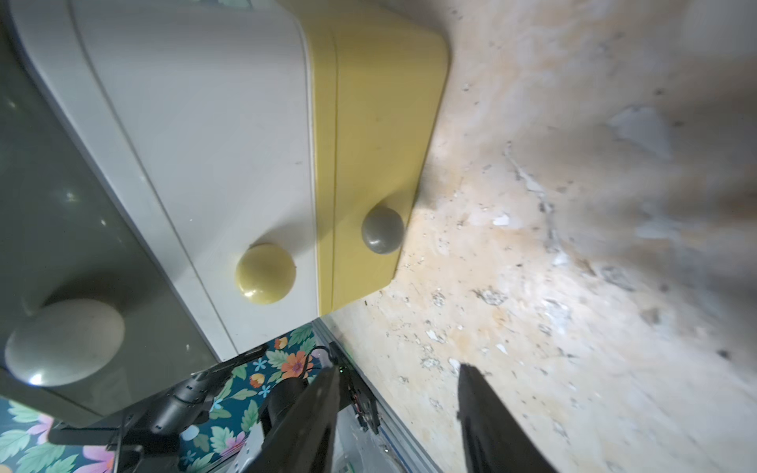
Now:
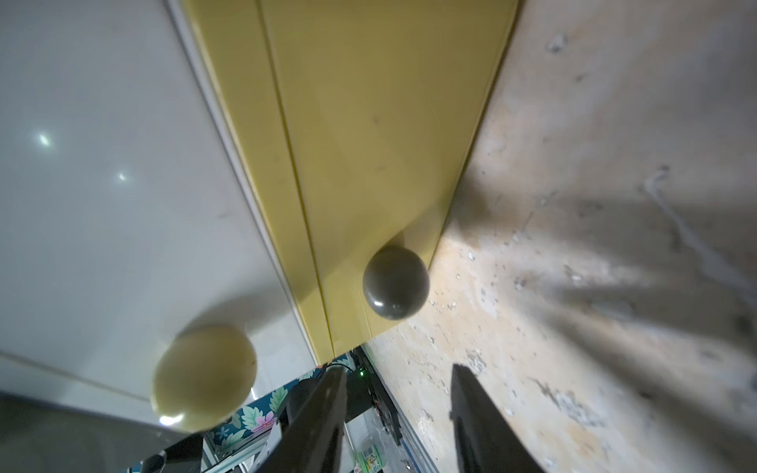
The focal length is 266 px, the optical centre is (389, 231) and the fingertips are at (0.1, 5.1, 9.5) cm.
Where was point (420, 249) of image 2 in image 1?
[399, 209]
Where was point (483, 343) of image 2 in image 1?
[442, 280]
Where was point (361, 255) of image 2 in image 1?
[361, 210]
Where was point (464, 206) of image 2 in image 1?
[426, 182]
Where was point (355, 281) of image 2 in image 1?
[356, 232]
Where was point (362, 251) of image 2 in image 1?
[362, 207]
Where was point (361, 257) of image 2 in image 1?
[361, 212]
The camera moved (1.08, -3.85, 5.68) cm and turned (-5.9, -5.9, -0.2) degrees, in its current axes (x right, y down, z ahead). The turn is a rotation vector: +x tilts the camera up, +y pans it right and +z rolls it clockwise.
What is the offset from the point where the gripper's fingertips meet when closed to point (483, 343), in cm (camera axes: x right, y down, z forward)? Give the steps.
Same point in image 1: (442, 280)
Lens distortion: small
Without the rotation = (442, 280) rotated by (5.9, 5.9, 0.2) degrees = (470, 253)
Shift in y = 253 - 343 = -90 px
Pixels from centre = 253 - 231 = 22 px
Depth = (focal length * move down - pixels from centre * move ahead) / shift = (266 * (-3.85) - 22 * 5.68) / (-90) = (-1024.1 - 124.96) / (-90) = -1149.06 / (-90) = 12.8 cm
Right of the camera ≈ 4.5 cm
Down from the camera ≈ 5.0 cm
From the fingertips = (right, down, depth) - fingertips = (4.5, 5.0, 12.8) - (0.1, 5.1, 9.5) = (4.4, -0.1, 3.3) cm
If I closed now, would that point be between the fingertips? no
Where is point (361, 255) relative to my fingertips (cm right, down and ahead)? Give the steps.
Same point in image 1: (361, 210)
Lens distortion: small
Without the rotation = (361, 210) rotated by (5.9, 5.9, 0.2) degrees = (388, 182)
Shift in y = 182 - 255 = -73 px
Pixels from centre = 182 - 231 = -49 px
Depth = (focal length * move down - pixels from centre * move ahead) / shift = (266 * (-3.85) - (-49) * 5.68) / (-73) = (-1024.1 - (-278.32)) / (-73) = -745.78 / (-73) = 10.2 cm
Right of the camera = (x - centre x) * depth / focal length = (361 - 389) * 10.2 / 266 = -1.1 cm
Down from the camera = (y - centre y) * depth / focal length = (255 - 231) * 10.2 / 266 = 0.9 cm
From the fingertips = (right, down, depth) - fingertips = (-1.1, 0.9, 10.2) - (0.1, 5.1, 9.5) = (-1.2, -4.2, 0.7) cm
If I closed now, would that point be between the fingertips? no
